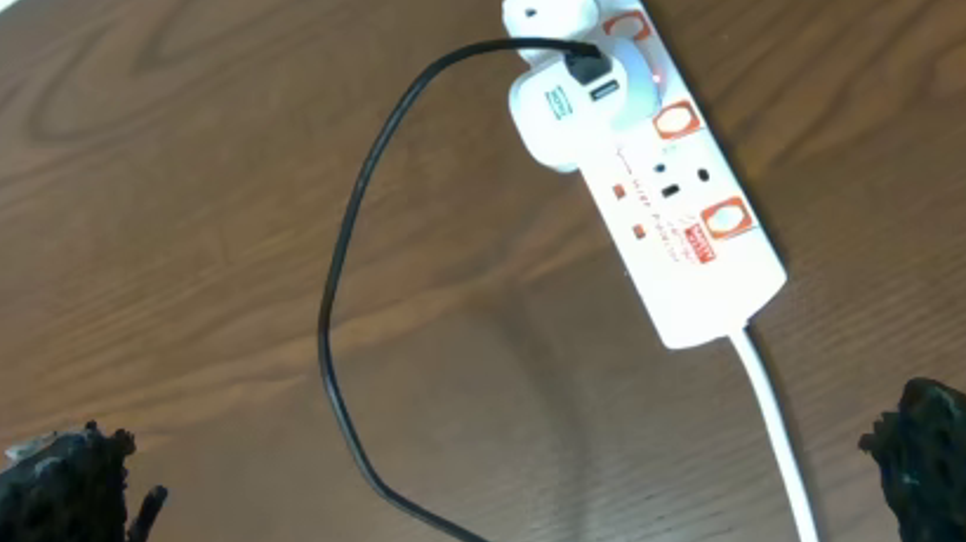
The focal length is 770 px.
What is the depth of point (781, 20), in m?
0.39
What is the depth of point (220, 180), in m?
0.49
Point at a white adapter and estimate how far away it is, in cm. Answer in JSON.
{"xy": [616, 126], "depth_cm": 35.6}
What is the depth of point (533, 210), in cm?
41.9
